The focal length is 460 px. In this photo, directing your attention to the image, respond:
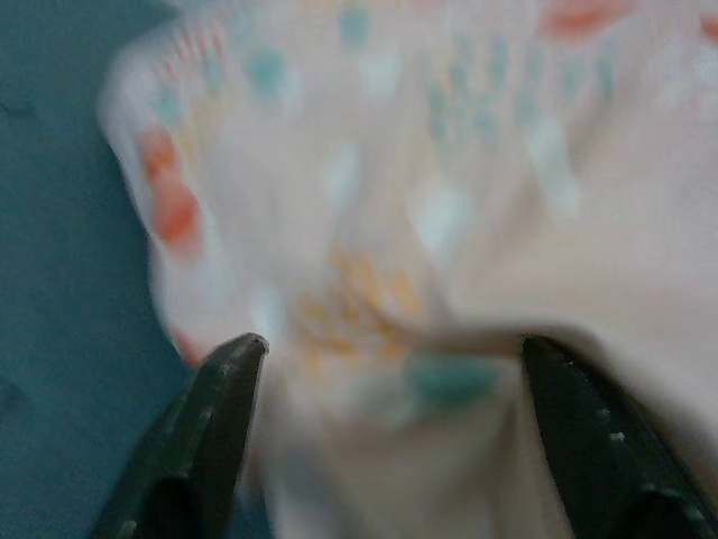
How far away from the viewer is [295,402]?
0.11m

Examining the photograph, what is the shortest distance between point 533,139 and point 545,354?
0.06m

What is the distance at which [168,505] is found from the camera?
0.225 feet

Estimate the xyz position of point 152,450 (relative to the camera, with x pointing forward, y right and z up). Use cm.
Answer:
(7.1, -3.3, -2.9)

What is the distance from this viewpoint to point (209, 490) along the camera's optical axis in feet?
0.25

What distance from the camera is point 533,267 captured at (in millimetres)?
103

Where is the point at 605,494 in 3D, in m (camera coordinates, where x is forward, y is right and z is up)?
(0.075, 0.040, -0.037)

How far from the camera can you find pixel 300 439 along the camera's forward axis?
0.11 meters

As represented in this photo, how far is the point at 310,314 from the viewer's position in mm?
117

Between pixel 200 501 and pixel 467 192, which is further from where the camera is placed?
pixel 467 192

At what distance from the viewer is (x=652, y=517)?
0.222 feet

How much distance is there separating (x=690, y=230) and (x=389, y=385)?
0.246ft

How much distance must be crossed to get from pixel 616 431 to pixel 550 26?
0.361 ft

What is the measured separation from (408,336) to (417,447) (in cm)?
2.5

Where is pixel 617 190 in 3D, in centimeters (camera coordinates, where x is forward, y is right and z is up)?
(10.9, 6.1, 1.9)

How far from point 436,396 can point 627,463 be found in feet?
0.13

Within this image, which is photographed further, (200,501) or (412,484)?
(412,484)

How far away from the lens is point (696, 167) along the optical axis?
0.11 metres

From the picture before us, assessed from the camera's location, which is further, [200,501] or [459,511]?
[459,511]

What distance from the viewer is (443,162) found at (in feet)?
0.39

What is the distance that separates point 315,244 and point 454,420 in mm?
55
